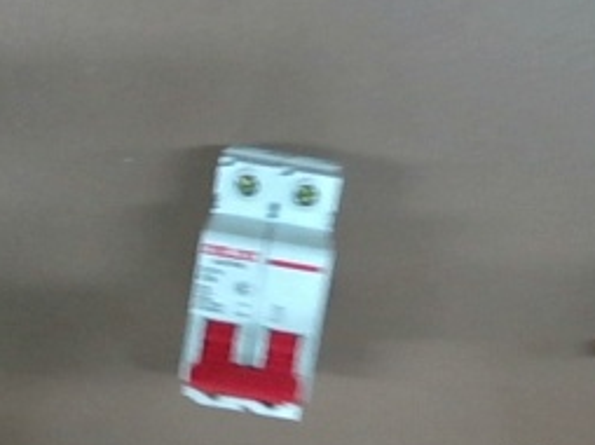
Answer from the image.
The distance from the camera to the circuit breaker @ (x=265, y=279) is 10 inches.
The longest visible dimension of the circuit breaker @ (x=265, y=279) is 3 inches.
